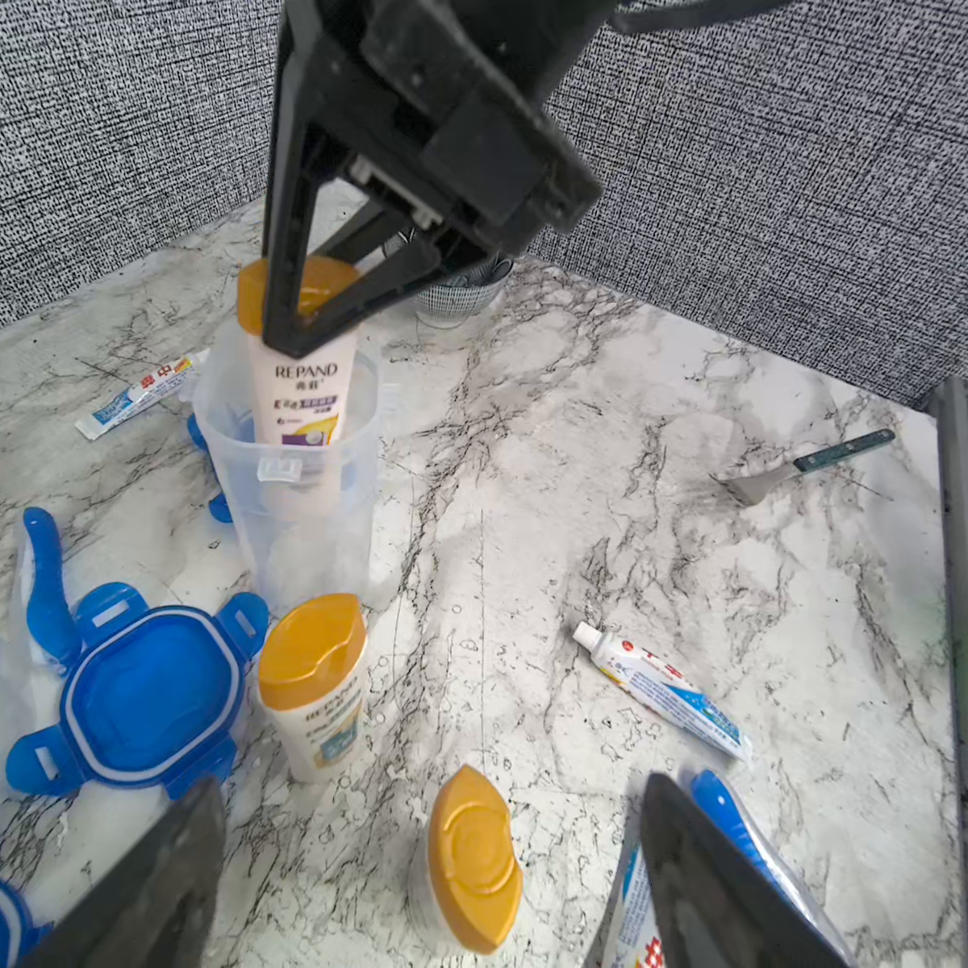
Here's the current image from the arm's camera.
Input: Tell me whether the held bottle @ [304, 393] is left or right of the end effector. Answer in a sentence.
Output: To line up with the held bottle @ [304, 393], the gripper must shift left.
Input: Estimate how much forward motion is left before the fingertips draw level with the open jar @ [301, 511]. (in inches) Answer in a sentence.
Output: Counting only the direction the gripper points, the open jar @ [301, 511] is ahead of the jaw tips by 5.2 in.
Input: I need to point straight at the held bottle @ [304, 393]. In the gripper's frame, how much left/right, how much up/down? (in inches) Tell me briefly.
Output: You'd move 1.7 in to the left and 1.1 in up.
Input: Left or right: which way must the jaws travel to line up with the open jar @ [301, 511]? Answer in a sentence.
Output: To bring the tool in line with the open jar @ [301, 511], nudge it left.
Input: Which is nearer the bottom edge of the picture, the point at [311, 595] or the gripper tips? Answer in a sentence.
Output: The gripper tips are nearer the bottom of the picture than the point at [311, 595].
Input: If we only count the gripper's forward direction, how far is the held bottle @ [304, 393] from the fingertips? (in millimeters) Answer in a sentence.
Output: The gripper's remaining advance to be level with the held bottle @ [304, 393] is 131 mm.
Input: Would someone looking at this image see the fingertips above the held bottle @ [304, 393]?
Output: No.
